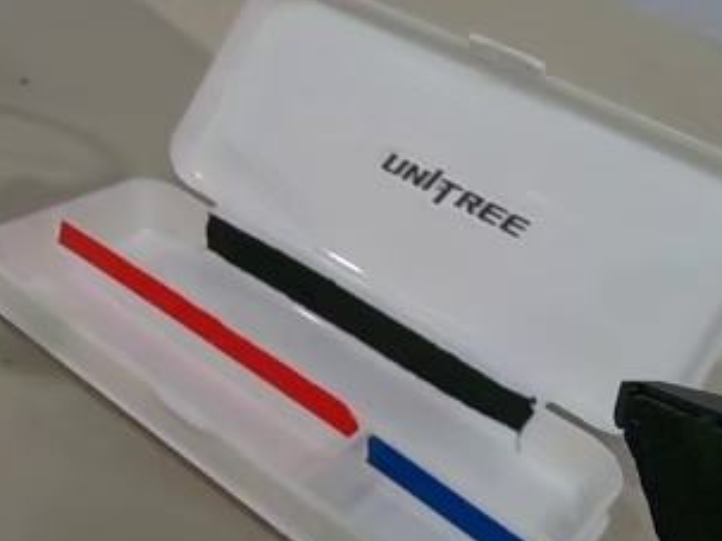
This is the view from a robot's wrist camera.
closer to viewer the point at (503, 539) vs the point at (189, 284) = the point at (503, 539)
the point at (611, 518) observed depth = 281 mm
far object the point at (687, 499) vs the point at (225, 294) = the point at (225, 294)
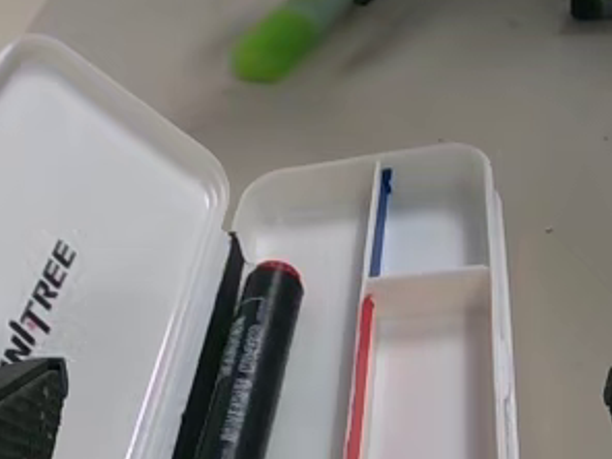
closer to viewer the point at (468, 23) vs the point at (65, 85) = the point at (65, 85)
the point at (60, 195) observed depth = 236 mm
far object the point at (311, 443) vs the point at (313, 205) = the point at (313, 205)
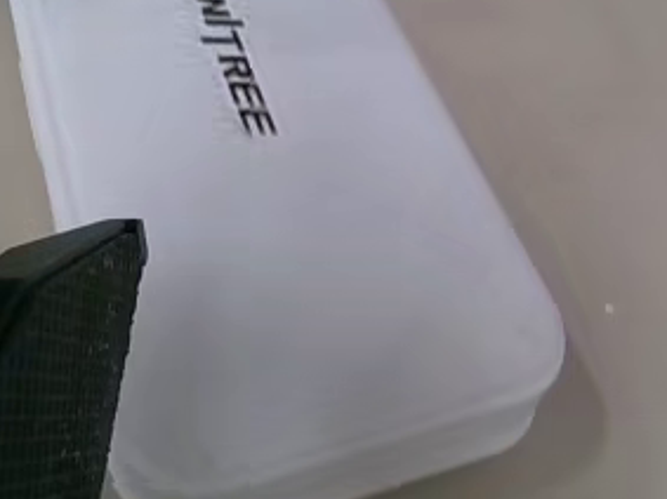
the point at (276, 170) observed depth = 190 mm
